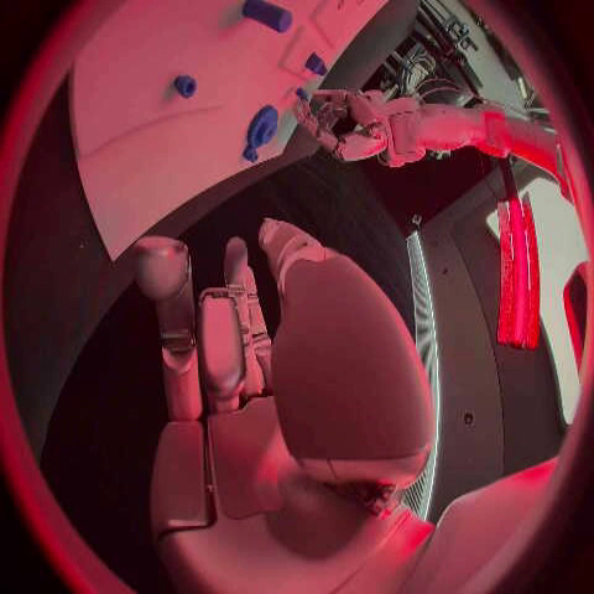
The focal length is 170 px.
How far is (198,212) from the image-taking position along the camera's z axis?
25.4 cm

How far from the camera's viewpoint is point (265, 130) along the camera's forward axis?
206 mm

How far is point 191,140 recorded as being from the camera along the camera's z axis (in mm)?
128

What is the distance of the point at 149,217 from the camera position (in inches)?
5.59

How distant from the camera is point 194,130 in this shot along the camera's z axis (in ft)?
0.401

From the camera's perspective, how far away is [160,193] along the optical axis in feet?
0.452

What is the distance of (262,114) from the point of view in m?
0.184

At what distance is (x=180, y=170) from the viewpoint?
0.469 ft

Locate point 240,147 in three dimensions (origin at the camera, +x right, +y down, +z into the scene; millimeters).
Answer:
(-82, -188, 215)

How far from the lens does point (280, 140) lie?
0.308 metres
